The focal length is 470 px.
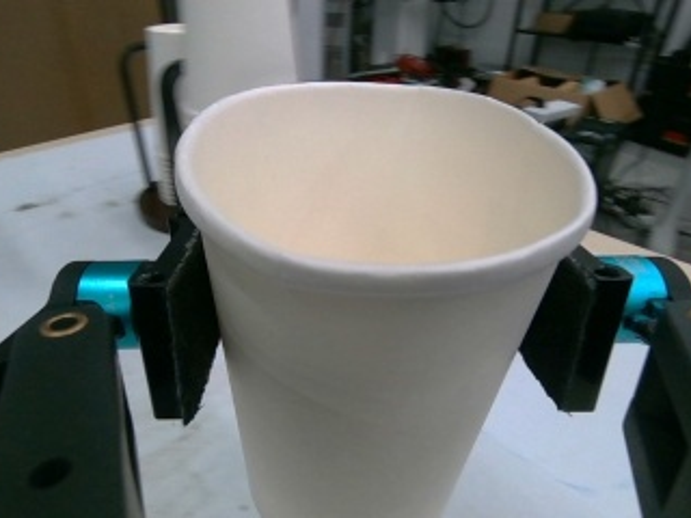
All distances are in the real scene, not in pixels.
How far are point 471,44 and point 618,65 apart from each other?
897 mm

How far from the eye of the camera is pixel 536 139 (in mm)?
87

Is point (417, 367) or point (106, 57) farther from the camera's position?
point (106, 57)

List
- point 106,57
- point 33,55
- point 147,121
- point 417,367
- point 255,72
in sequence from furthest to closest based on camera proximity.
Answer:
1. point 106,57
2. point 33,55
3. point 147,121
4. point 255,72
5. point 417,367

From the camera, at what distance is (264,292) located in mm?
60

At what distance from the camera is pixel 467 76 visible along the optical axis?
3022 mm

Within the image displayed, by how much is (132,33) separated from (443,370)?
2.079 meters

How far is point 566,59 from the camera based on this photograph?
9.715 feet

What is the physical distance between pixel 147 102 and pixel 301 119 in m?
2.060

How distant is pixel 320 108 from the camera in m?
0.097

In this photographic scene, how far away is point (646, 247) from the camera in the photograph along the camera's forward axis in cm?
158.0

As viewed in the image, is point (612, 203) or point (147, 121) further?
point (612, 203)

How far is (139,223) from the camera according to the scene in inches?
14.95

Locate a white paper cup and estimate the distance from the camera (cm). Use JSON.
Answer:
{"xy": [383, 292], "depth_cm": 5.4}

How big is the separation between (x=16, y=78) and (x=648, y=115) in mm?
2820

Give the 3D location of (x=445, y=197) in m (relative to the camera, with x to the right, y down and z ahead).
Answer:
(0.022, -0.013, 0.103)

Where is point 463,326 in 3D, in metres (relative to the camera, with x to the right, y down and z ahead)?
(0.015, 0.009, 0.061)

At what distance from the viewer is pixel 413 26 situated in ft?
9.992
